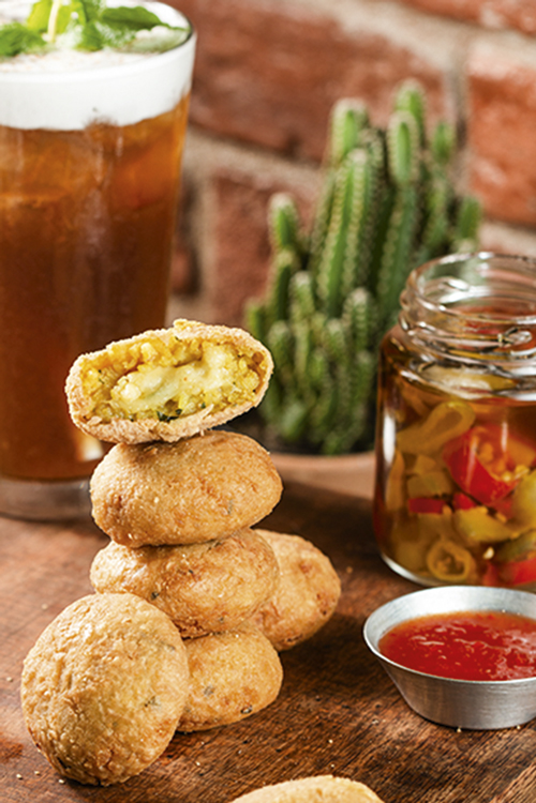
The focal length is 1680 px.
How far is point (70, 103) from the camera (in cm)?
55.3
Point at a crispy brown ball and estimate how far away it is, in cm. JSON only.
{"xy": [183, 488], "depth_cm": 47.7}
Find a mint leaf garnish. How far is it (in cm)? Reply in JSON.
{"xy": [130, 18], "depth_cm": 56.3}
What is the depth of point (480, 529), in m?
0.540
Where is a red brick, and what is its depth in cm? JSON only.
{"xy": [183, 243], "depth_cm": 85.2}
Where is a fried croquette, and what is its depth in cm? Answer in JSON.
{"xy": [168, 382], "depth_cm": 47.8}
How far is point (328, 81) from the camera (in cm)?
79.5
